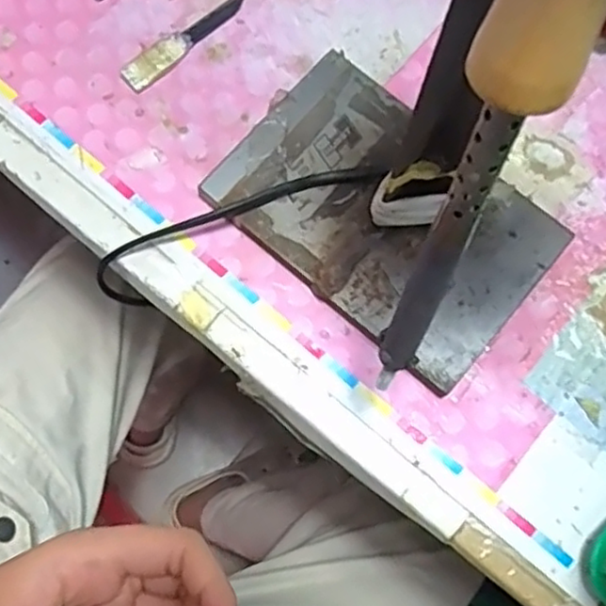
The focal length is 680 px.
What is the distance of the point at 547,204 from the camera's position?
1.116 ft

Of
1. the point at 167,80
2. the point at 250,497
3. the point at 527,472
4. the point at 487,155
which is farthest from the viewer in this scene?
the point at 250,497

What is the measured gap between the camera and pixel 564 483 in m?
0.303

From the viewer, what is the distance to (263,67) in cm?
35.1

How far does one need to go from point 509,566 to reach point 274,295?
0.157 meters

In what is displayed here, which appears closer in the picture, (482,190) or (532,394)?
(482,190)

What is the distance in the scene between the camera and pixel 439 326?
1.012 ft

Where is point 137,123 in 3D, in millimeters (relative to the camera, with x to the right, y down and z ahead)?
(-82, -88, 335)

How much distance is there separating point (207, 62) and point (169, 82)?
0.073ft

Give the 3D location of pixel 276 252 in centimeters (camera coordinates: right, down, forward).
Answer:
(-1.2, -2.3, 31.4)

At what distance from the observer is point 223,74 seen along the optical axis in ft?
1.138

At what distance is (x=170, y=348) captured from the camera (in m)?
0.631

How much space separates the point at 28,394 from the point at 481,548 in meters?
0.346

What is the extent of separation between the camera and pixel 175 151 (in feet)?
1.095

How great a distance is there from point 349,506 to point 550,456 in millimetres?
335

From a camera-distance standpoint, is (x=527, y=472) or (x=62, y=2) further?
(x=62, y=2)

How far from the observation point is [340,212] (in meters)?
0.321

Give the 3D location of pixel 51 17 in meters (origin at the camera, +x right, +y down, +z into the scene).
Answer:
(-0.130, -0.147, 0.349)

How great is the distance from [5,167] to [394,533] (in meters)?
0.409

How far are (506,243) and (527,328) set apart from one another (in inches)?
1.63

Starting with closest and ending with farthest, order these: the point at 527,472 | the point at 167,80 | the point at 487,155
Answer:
1. the point at 487,155
2. the point at 527,472
3. the point at 167,80

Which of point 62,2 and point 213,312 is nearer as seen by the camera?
point 213,312

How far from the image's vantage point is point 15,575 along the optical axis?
0.213 m
